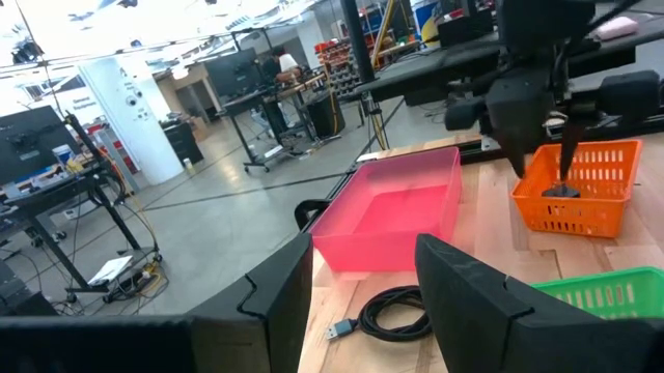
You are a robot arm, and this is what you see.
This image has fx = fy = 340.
In the left-right direction, the orange bin near <586, 216> is displaced from the claw by 26.4 centimetres to the right.
The range from the camera to the orange bin near <586, 216> is 36.3 centimetres.
